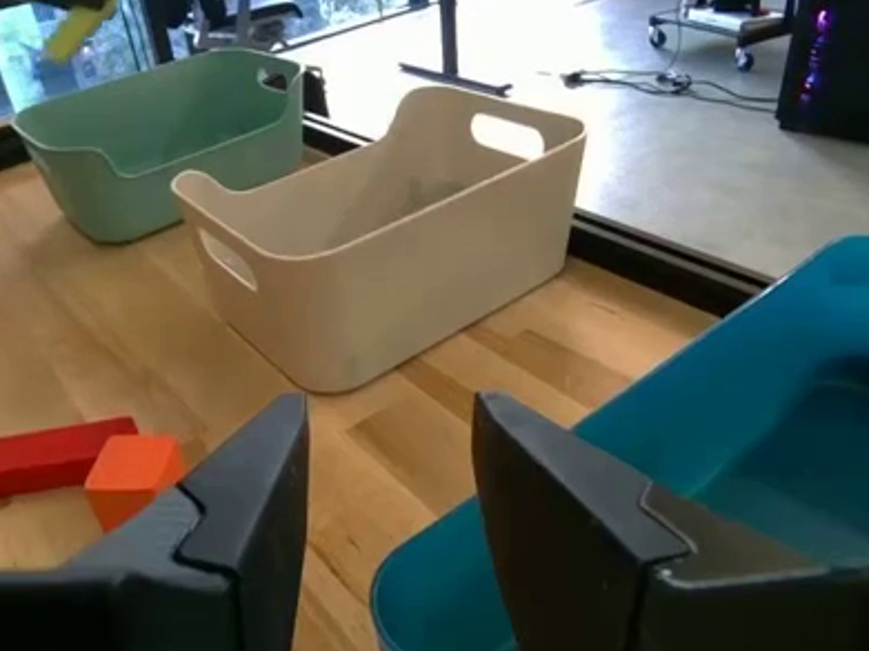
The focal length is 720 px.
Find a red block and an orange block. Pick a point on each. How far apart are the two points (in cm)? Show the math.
Red block: pixel (41, 461), depth ≈ 31.7 cm
Orange block: pixel (141, 465), depth ≈ 28.2 cm
Difference across the image ≈ 5.4 cm
Depth difference = 31.7 - 28.2 = 3.5 cm
Straight-line distance = √(difference across the image² + depth difference²) = √(5.4² + 3.5²) = 6.4 cm
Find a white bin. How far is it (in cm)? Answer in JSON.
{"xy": [363, 254], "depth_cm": 30.7}
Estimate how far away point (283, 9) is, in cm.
314.9
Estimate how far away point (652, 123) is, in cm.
270.1
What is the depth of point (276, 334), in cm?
35.0
